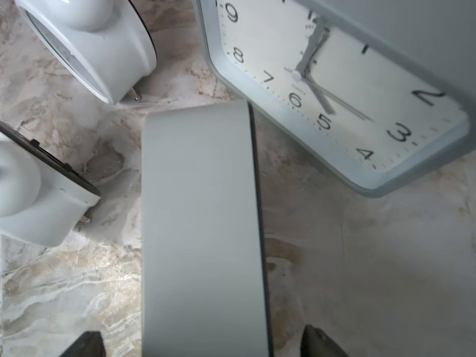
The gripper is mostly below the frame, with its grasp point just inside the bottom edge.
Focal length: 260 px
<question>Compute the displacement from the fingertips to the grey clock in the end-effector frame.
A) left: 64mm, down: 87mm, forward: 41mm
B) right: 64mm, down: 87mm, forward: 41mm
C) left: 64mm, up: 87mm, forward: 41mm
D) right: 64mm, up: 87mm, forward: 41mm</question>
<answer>D)</answer>
